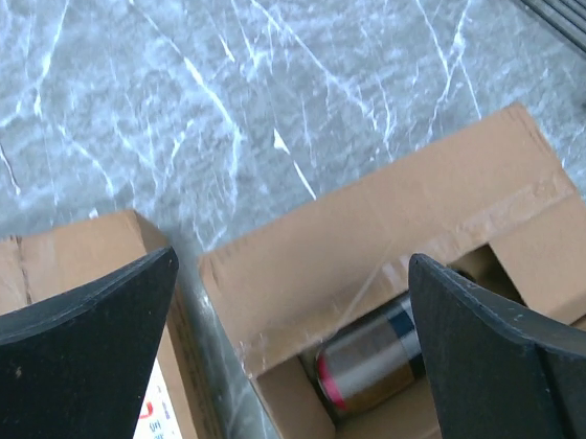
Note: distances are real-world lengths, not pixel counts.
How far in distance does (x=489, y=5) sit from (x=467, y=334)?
0.483 metres

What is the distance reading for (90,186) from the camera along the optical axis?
36.6 centimetres

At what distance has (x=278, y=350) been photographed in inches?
9.68

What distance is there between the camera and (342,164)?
1.288 ft

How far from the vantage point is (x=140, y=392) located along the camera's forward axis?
123mm

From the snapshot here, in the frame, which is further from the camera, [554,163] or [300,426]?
[554,163]

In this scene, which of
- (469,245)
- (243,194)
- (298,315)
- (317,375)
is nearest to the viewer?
(298,315)

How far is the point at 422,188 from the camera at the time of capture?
0.279 metres

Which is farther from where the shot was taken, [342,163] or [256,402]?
[342,163]

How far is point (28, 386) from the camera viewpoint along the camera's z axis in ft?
0.244

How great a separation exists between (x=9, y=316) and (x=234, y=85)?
0.346m

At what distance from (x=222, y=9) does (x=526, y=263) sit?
0.367 meters

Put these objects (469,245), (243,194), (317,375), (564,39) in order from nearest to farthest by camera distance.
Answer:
(469,245), (317,375), (243,194), (564,39)

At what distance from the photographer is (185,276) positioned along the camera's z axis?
0.357m

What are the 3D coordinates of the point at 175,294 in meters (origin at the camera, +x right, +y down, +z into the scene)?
(-0.092, 0.059, 0.326)

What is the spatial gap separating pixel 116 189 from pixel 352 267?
22.8 cm

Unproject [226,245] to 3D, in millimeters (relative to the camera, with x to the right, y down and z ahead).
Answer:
(-42, 16, 260)

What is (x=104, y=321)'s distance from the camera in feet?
0.329

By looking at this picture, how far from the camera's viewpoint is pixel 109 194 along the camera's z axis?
1.201ft

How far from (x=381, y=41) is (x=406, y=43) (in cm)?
2.8

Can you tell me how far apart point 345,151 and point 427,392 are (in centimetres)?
22.2

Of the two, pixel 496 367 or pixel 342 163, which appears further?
pixel 342 163

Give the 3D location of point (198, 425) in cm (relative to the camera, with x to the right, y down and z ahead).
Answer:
(-5.9, 12.9, 25.7)
